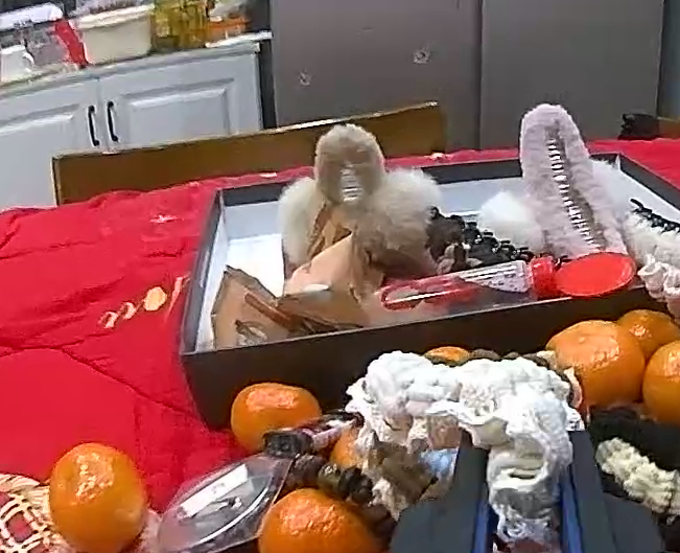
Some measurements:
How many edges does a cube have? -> Twelve edges
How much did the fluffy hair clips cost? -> The photo can't show what the hair clips cost.
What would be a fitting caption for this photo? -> Hair accessories and citrus fruit on a table
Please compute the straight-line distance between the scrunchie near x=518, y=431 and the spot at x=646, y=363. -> About 5.9 in
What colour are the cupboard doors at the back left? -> The cupboard doors are white.
